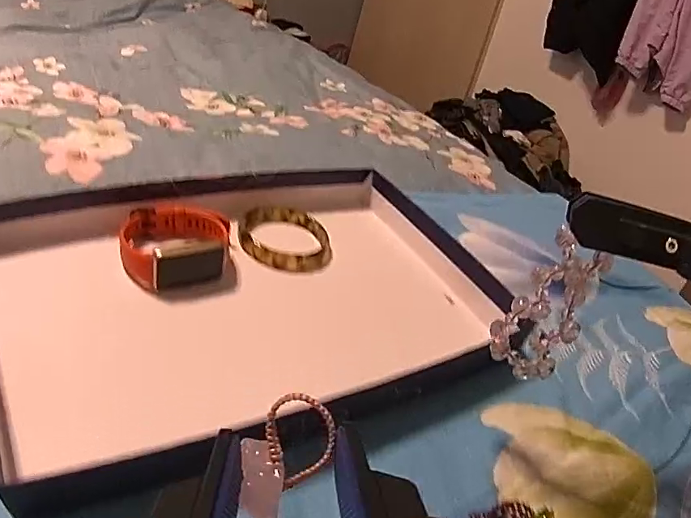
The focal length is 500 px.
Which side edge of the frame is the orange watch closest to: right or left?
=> Left
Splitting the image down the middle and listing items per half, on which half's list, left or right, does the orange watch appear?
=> Left
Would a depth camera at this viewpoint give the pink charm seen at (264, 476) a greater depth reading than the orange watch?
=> No
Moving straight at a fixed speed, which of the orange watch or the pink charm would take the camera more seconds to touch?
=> The orange watch
